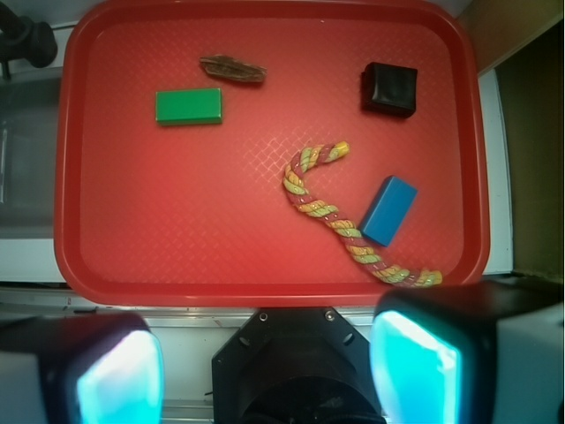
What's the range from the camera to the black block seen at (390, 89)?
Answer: 0.257 m.
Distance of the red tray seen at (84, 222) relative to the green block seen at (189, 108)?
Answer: 0.144 m.
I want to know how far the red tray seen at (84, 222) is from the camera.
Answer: 0.265 m.
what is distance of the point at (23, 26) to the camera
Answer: 0.242 m.
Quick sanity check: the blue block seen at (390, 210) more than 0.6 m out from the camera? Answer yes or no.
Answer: No.
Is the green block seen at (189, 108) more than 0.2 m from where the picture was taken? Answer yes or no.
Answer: Yes.
